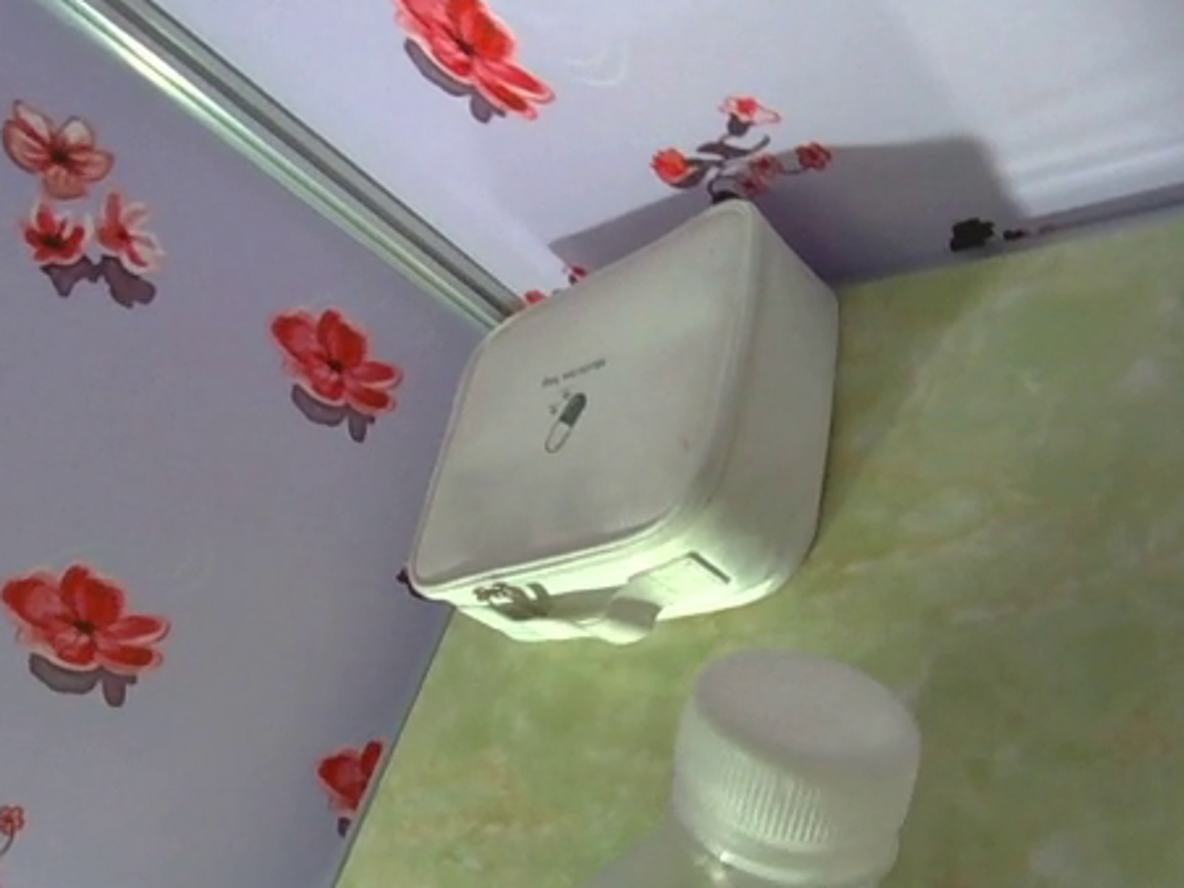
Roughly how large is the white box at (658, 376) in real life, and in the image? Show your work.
Real size ≈ 25.6 cm
Edges: (587, 636), (703, 214)
Size in pixels = sqrt((703 - 587)^2 + (636 - 214)^2) = 438 px
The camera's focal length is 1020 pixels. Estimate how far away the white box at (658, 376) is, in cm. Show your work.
Depth = focal length * real size / size in pixels = 1020 * 25.6 / 438 = 59.6 cm
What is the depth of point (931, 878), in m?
0.421
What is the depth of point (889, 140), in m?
0.535
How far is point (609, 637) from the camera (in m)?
0.589
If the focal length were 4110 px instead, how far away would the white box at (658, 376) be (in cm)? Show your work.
Depth = focal length * real size / size in pixels = 4110 * 25.6 / 438 = 240.2 cm
